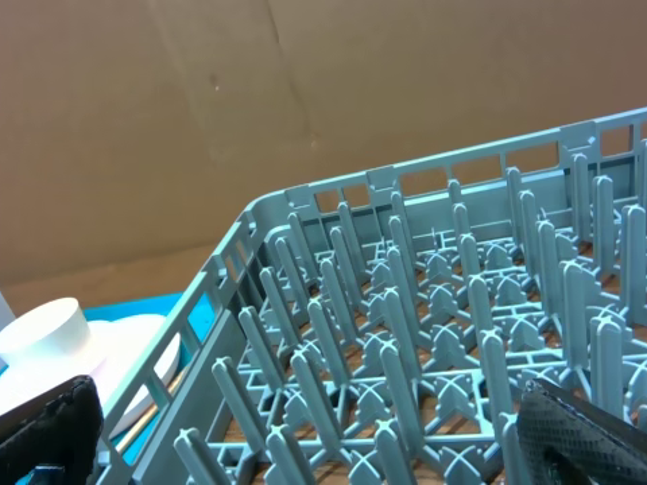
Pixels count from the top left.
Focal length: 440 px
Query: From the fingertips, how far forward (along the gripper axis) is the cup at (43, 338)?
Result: The cup at (43, 338): 22.7 cm.
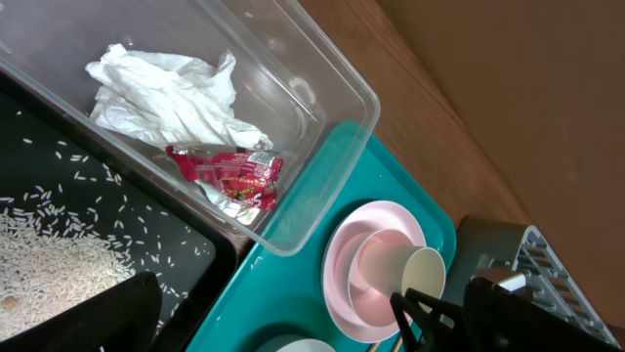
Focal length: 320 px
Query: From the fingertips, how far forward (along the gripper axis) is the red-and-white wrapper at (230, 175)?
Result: The red-and-white wrapper at (230, 175): 19.8 cm.
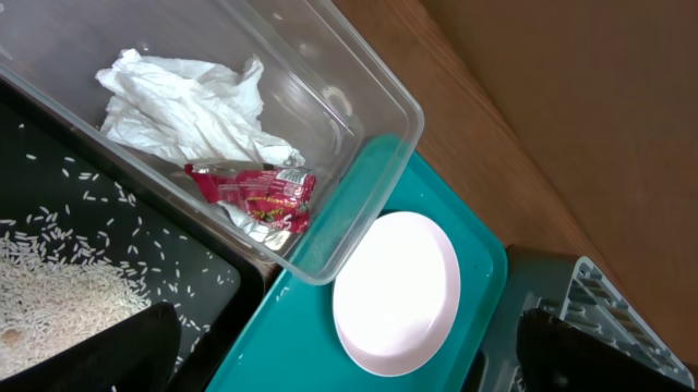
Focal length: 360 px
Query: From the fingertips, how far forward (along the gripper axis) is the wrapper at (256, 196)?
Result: The wrapper at (256, 196): 19.6 cm.
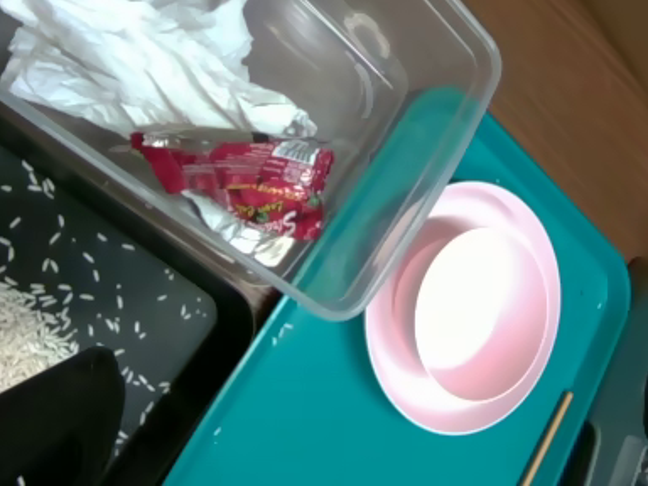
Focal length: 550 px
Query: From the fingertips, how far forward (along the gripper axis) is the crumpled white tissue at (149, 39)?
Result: The crumpled white tissue at (149, 39): 20.8 cm.
